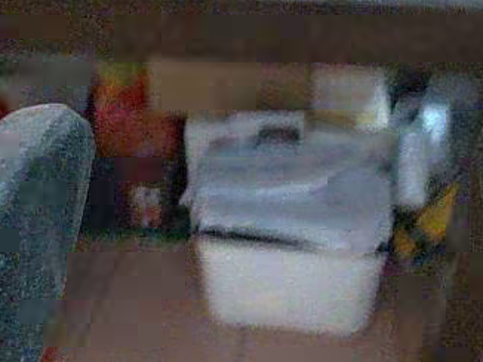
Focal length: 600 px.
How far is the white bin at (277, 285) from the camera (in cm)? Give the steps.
Physical span ~ 28.8 cm
Endpoints: (204, 278), (375, 295)
Apparent span = sqrt((375 - 204)**2 + (295 - 278)**2) = 172 px
Distance = focal length * physical span / apparent span = 600 * 28.8 / 172 = 100.5 cm
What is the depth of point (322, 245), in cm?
92.9
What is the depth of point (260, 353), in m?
1.02
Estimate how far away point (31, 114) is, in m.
0.10
